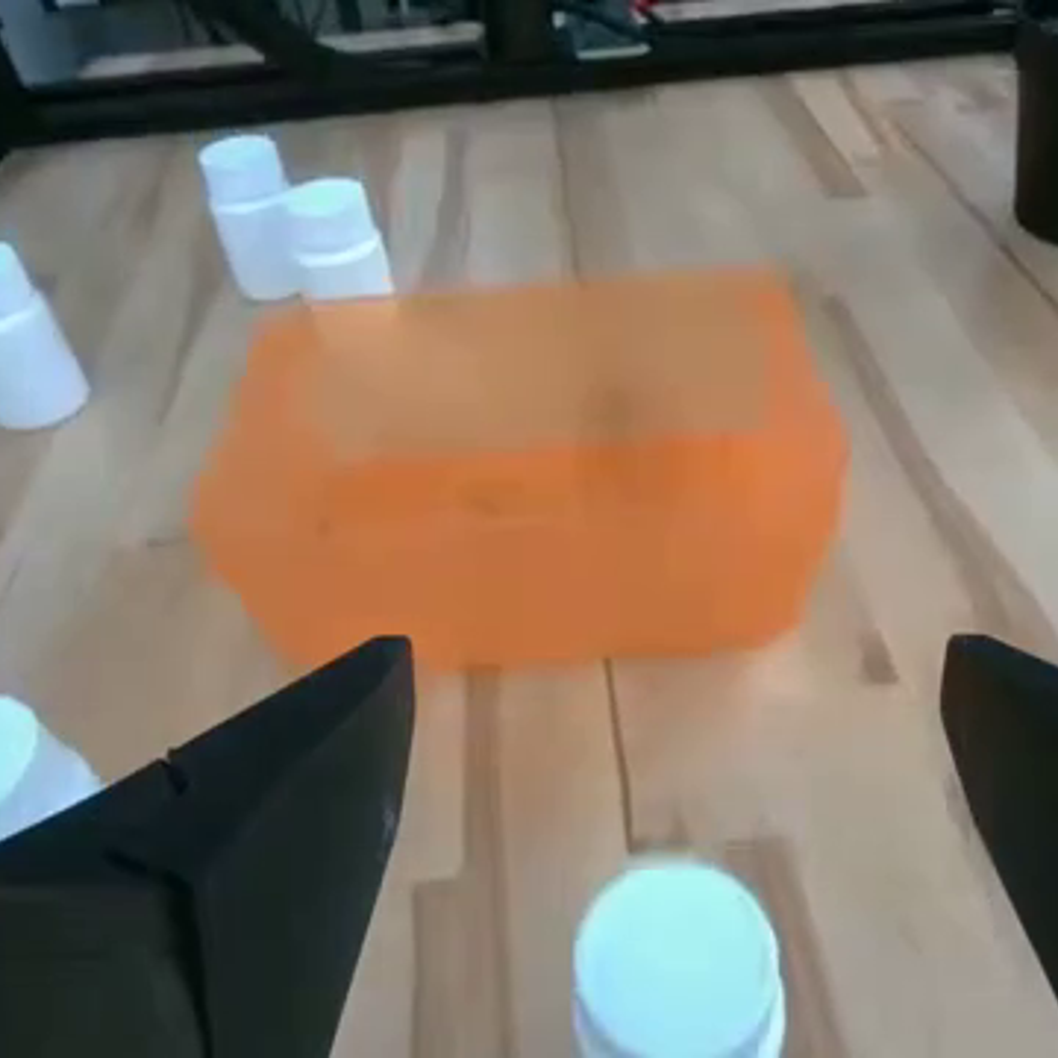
Operator: Do you know how wide the orange basket is (centimetres)? Just the number.
Robot: 18.5
Operator: Say how far the white bottle cap at (680, 950) is from the orange basket at (530, 465). I need it in centimetres. Just the number.
Robot: 23.5
Operator: What's the z-distance of the orange basket from the camera (centimetres)? Just the number.
Robot: 37.5
Operator: If I'm looking through this camera, how far away is the white bottle cap at (680, 950) (centimetres)? Just the number.
Robot: 16.6
